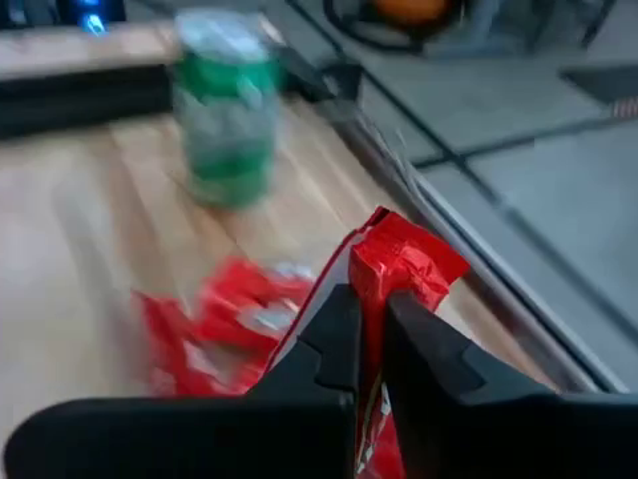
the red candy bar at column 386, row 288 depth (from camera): 9.9 centimeters
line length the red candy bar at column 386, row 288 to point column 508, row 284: 23.7 centimeters
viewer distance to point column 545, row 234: 167.2 centimeters
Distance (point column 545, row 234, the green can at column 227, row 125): 170.0 centimeters
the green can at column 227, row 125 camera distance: 26.6 centimeters
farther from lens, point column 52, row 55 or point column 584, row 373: point column 52, row 55
